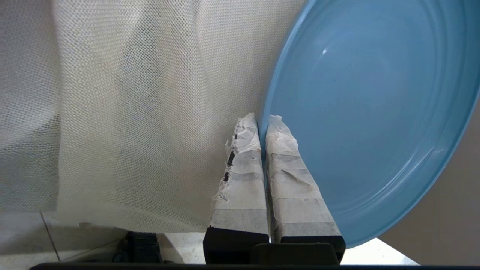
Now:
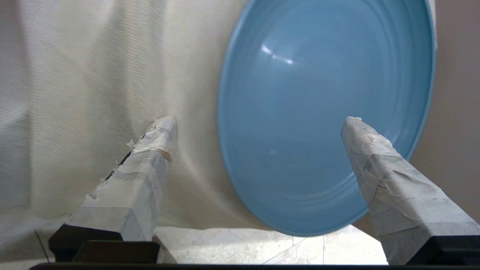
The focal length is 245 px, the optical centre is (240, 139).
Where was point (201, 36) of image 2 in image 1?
[238, 35]
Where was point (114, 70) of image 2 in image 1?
[148, 72]
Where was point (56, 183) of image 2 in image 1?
[81, 189]
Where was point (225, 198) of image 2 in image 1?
hidden
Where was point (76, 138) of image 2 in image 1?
[105, 144]
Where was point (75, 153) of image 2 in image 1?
[103, 159]
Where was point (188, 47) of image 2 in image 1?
[224, 47]
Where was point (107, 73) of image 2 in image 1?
[141, 75]
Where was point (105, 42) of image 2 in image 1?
[140, 41]
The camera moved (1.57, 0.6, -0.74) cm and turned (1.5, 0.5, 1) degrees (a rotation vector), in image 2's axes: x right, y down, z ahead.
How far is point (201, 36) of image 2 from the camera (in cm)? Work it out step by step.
Match in image 1: (238, 35)
Lens distortion: small
Corrected for the turn = (238, 35) rotated by (-1.5, -0.5, -1) degrees = (234, 43)
Shift in x = 234 - 201 = 33 px
Pixels from centre = 234 - 240 = -6 px
Depth = (focal length × move right - pixels from centre × move ahead) / shift = (245 × 1.57 - (-6) × (-0.74)) / 33 = (384.65 - 4.44) / 33 = 380.21 / 33 = 11.5 cm
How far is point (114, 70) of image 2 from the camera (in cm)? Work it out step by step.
Match in image 1: (148, 72)
Lens distortion: small
Corrected for the turn = (148, 72) rotated by (-1.5, -0.5, -1) degrees = (145, 80)
Shift in x = 145 - 114 = 31 px
Pixels from centre = 145 - 240 = -95 px
Depth = (focal length × move right - pixels from centre × move ahead) / shift = (245 × 1.57 - (-95) × (-0.74)) / 31 = (384.65 - 70.3) / 31 = 314.35 / 31 = 10.1 cm
